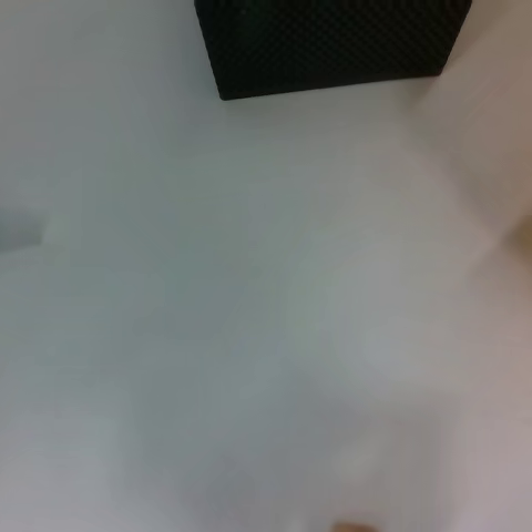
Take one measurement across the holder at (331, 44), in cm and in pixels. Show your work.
True size ~ 7.3 cm
Opposite edges: (207, 50), (451, 50)
Size in pixels = 451 - 207 = 244 px
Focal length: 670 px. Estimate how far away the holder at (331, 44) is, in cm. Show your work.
Distance from the camera = focal length * true size / size in pixels = 670 * 7.3 / 244 = 20.0 cm
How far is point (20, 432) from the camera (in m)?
0.22
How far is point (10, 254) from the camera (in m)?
0.23
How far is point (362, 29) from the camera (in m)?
0.19
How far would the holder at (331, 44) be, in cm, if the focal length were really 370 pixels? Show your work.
Distance from the camera = focal length * true size / size in pixels = 370 * 7.3 / 244 = 11.1 cm
